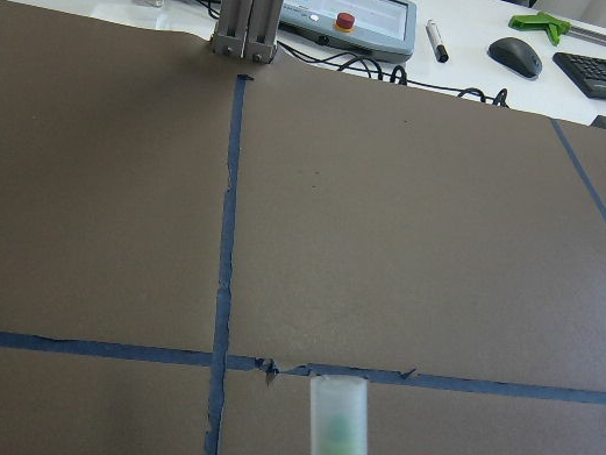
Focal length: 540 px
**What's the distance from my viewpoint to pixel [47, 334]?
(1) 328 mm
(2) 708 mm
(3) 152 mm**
(1)

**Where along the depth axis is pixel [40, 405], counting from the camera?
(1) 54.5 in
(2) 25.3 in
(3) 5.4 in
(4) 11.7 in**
(4)

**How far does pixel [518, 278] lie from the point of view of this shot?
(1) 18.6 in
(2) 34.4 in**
(1)

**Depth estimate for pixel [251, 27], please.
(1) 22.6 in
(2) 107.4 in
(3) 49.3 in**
(1)

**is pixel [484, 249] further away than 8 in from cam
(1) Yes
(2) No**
(1)

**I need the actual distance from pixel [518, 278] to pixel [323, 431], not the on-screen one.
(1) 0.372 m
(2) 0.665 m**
(1)

